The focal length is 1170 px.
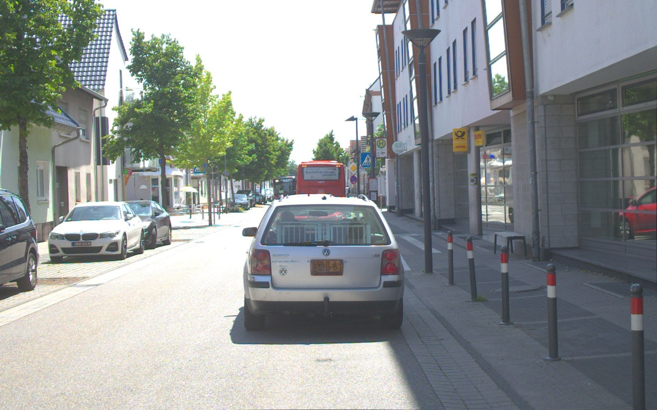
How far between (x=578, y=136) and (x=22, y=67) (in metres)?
10.1

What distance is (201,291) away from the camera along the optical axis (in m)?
17.9

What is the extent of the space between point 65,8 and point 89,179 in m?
26.9

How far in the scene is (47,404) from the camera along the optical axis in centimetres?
855

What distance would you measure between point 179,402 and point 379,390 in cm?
151

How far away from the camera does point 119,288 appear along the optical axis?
1944 centimetres

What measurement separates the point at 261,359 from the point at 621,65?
27.4 feet

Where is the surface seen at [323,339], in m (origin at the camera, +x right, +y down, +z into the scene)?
(-0.02, 1.39, 11.89)

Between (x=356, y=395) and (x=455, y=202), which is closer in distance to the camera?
(x=356, y=395)

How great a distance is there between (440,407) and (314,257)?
3.76m

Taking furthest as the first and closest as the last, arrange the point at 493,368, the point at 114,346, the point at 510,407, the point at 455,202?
the point at 455,202 > the point at 114,346 > the point at 493,368 > the point at 510,407

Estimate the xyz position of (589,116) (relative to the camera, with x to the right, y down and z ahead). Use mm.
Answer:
(4764, -1513, 21215)

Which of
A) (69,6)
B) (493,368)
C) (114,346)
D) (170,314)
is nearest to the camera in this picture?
(493,368)

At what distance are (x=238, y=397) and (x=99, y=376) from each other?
66.1 inches

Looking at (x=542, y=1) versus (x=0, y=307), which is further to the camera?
(x=542, y=1)

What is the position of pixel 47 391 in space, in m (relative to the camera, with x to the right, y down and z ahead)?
(-2.18, 1.48, 9.18)

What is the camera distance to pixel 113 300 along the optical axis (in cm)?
1711

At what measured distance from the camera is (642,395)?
821 cm

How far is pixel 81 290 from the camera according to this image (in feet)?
64.4

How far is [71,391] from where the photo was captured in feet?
30.0

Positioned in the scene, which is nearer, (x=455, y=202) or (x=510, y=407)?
(x=510, y=407)

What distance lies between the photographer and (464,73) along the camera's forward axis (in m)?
35.0

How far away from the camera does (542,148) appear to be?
842 inches
